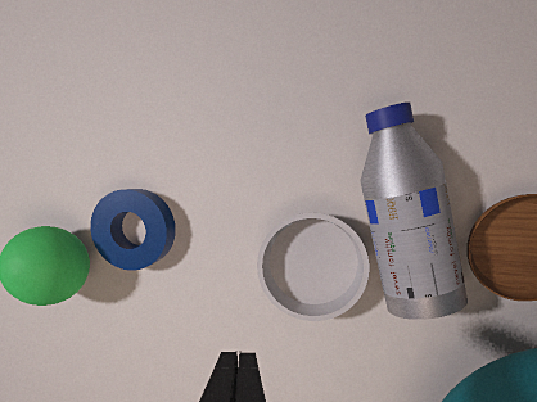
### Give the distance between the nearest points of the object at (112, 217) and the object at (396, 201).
157 millimeters.

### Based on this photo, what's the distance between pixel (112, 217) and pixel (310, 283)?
174 millimeters.

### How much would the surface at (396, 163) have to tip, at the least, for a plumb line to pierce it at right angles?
29 degrees.

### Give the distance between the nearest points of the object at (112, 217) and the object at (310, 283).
79 millimeters.

